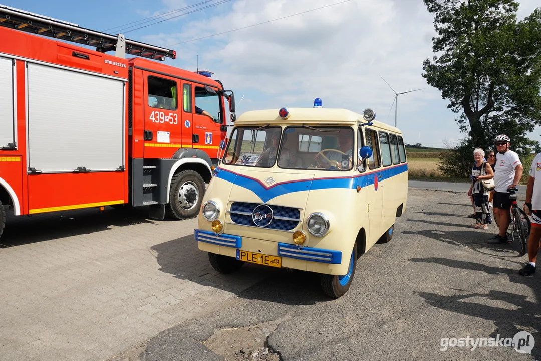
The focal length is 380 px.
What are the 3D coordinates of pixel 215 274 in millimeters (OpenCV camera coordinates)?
(-750, 1265, 5188)

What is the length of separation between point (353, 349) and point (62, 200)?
520 centimetres

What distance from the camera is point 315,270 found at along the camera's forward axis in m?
4.09

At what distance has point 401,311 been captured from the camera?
4113mm

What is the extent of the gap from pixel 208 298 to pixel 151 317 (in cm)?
73

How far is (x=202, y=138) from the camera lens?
883cm

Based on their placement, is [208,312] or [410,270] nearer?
[208,312]

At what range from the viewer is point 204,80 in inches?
351

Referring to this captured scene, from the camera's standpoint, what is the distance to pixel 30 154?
5816mm

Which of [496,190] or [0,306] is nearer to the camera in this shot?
[0,306]

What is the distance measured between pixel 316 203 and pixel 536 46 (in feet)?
84.8

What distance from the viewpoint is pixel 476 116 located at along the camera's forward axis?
83.3ft

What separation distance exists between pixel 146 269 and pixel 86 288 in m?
0.87

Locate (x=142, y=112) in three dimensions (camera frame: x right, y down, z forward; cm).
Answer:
(-249, -132, 743)

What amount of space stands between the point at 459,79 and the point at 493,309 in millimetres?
23331

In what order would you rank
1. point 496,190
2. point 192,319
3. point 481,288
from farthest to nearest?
1. point 496,190
2. point 481,288
3. point 192,319

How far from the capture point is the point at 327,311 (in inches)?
161

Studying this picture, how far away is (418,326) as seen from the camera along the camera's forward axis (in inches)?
148

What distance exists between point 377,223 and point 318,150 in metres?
1.50

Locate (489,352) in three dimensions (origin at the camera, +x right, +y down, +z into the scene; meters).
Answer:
(1.91, 1.50, 3.35)

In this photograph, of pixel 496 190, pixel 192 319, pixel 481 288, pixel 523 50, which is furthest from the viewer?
pixel 523 50

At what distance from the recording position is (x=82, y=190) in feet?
21.5
